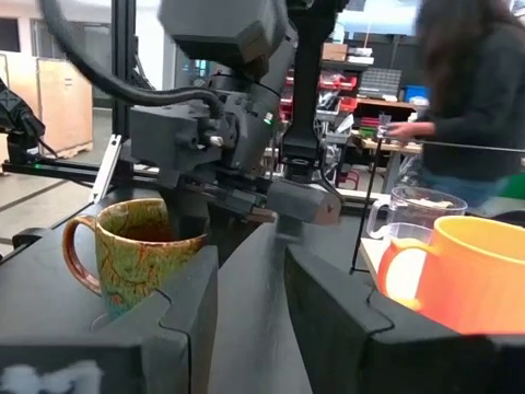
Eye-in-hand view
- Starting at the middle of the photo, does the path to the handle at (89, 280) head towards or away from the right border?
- away from
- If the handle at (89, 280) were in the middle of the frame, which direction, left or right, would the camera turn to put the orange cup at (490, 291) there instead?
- right
